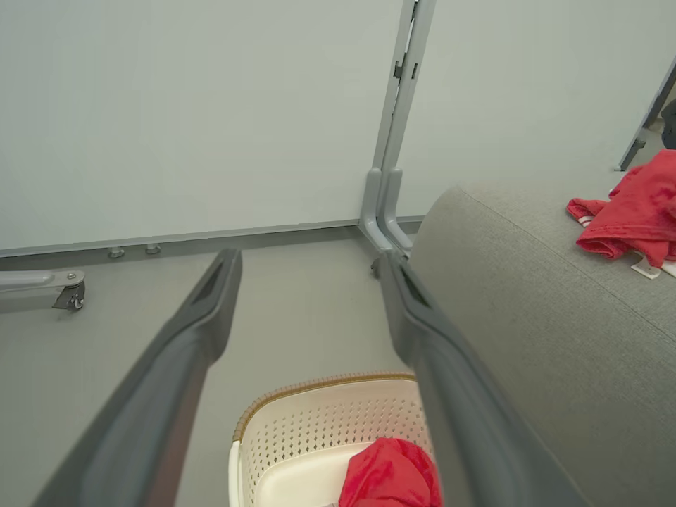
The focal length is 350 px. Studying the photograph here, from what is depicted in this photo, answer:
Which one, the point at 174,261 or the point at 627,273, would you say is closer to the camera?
the point at 627,273

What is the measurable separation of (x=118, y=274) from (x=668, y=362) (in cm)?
96.5

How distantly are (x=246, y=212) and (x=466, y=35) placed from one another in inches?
26.83

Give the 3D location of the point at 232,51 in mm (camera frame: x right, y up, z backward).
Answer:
(-210, 406, -658)

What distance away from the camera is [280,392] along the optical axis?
1.456ft

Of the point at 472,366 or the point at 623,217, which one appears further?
the point at 623,217

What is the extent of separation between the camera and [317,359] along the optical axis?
691mm

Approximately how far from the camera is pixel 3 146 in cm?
57.7

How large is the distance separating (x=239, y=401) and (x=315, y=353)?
0.18m

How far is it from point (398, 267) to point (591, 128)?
1399 mm

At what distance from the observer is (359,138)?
2.889 feet

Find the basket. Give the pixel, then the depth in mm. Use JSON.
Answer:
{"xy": [327, 384], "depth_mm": 473}

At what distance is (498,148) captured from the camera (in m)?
1.07

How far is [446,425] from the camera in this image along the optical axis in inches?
2.63

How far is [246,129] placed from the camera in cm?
75.5

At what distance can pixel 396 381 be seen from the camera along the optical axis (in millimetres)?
504

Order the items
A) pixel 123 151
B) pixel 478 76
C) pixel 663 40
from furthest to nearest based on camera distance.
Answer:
pixel 663 40 → pixel 478 76 → pixel 123 151

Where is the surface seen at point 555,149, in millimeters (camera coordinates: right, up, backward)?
(699, 335, -1164)
